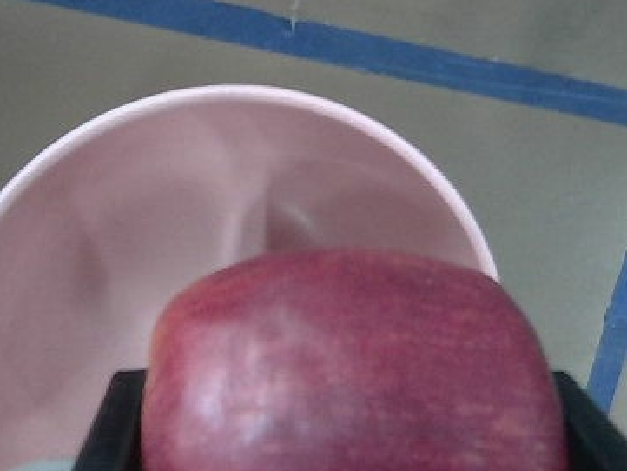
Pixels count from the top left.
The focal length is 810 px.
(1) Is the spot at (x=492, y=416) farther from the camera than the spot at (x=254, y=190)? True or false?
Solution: False.
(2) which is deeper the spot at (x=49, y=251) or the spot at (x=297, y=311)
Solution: The spot at (x=49, y=251).
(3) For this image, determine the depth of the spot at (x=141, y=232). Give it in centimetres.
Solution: 21.3 centimetres.
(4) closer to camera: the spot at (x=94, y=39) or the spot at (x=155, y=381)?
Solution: The spot at (x=155, y=381).
